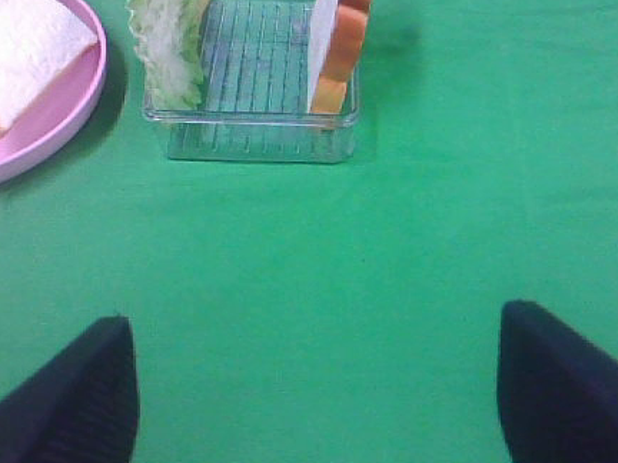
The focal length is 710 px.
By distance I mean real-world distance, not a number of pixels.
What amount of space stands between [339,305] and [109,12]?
312mm

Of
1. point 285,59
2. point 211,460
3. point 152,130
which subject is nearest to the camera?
point 211,460

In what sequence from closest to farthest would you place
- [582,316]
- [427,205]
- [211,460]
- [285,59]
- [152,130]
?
[211,460]
[582,316]
[427,205]
[152,130]
[285,59]

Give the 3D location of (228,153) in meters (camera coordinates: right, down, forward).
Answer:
(-0.053, -0.051, 0.463)

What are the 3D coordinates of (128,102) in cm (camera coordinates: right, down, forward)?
(-12.6, -9.0, 49.2)

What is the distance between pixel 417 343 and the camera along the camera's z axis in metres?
0.389

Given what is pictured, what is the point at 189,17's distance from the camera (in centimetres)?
51.3

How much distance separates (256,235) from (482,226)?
13.7 cm

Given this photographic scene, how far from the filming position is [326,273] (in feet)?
1.357

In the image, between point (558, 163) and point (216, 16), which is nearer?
point (558, 163)

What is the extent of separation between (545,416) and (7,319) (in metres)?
0.352

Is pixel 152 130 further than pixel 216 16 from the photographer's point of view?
No

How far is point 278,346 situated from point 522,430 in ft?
0.920

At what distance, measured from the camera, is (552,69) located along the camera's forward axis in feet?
1.694

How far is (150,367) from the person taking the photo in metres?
0.380

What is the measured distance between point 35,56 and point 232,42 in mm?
142

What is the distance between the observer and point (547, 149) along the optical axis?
0.471 m

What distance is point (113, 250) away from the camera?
42.1 centimetres

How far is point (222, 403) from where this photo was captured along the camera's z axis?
369 mm

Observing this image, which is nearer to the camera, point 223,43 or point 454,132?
point 454,132

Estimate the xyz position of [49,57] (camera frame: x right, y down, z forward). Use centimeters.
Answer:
(-17.5, -11.7, 47.7)

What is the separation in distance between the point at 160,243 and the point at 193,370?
8.4cm

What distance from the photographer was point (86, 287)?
40.7 cm
